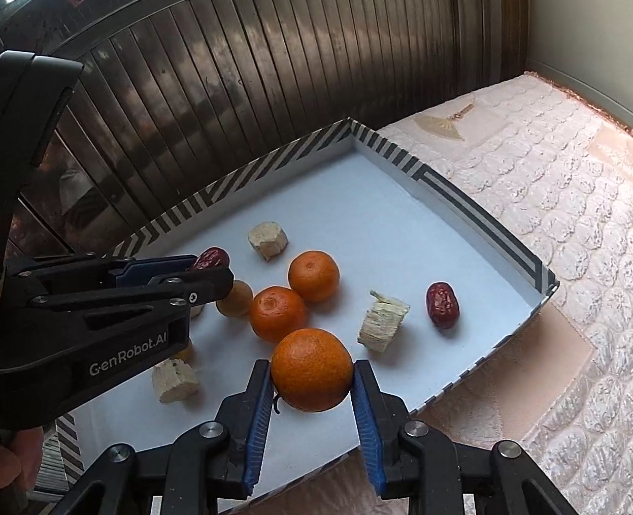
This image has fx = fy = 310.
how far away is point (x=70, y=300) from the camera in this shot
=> 0.082 metres.
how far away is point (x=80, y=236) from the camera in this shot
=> 0.285 metres.
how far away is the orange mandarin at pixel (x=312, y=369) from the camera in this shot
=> 0.102 metres.
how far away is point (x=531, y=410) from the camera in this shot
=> 0.133 metres.
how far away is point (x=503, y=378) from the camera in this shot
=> 0.149 metres.
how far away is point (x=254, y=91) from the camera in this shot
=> 0.332 metres.
